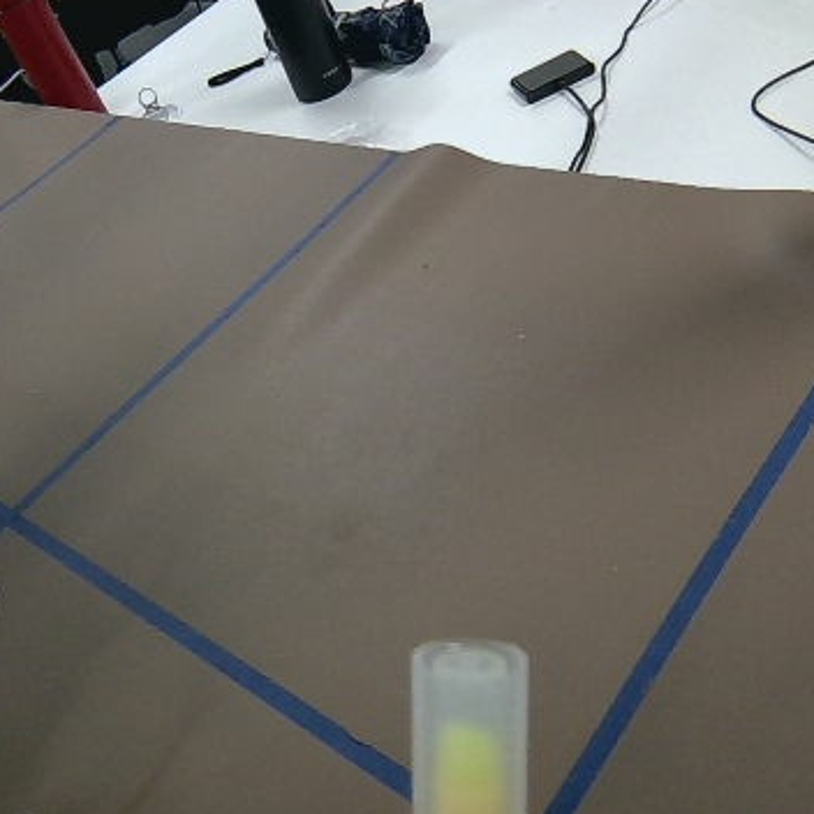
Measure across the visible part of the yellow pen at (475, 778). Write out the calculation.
Real size ~ 1.6 cm
Edge pixels: (412, 778), (526, 778)
Apparent size = 526 - 412 = 114 px
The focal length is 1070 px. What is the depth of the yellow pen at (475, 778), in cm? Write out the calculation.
Distance from the camera = focal length * real size / apparent size = 1070 * 1.6 / 114 = 15.0 cm
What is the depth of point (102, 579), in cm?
59.4
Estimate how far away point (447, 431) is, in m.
0.583
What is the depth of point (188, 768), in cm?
48.0
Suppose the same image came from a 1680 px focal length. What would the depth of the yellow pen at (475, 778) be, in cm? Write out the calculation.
Distance from the camera = focal length * real size / apparent size = 1680 * 1.6 / 114 = 23.6 cm
